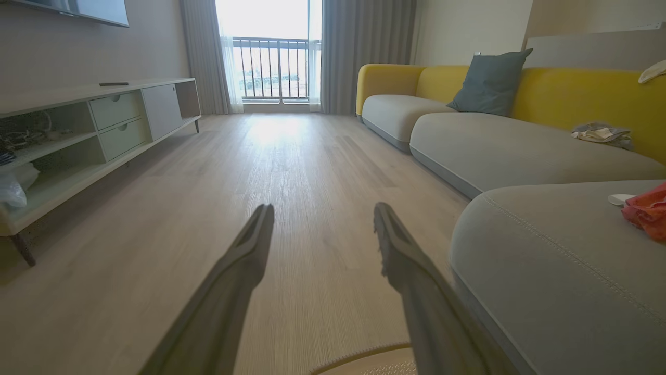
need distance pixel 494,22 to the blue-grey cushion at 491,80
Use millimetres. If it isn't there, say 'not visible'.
871
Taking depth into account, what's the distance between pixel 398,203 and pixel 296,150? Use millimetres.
1006
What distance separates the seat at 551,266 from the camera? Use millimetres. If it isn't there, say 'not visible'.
437
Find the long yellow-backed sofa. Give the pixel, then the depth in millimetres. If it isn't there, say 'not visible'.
499,140, 1080 mm
